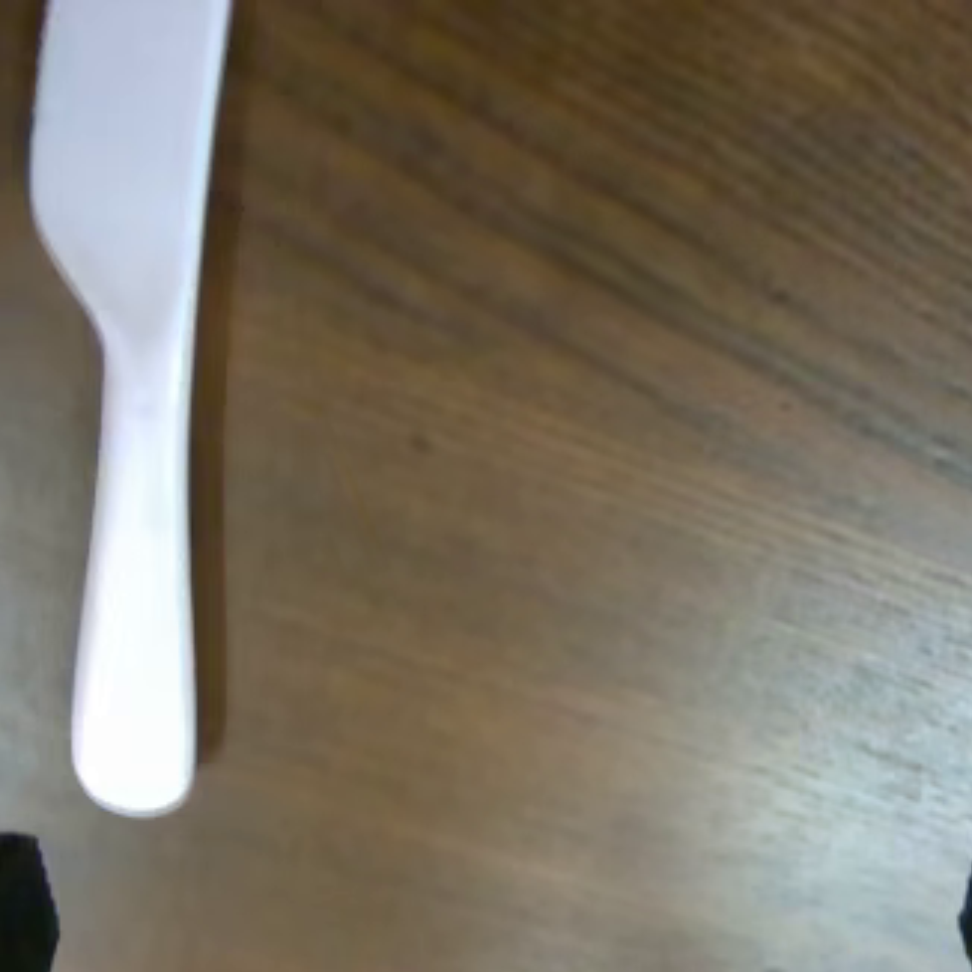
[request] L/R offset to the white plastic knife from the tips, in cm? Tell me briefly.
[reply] 4.5 cm left, roughly.
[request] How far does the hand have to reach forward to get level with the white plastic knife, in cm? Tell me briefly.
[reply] Looks like 5.8 cm.
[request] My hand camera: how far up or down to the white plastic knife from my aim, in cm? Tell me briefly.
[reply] Should be 7.4 cm up.
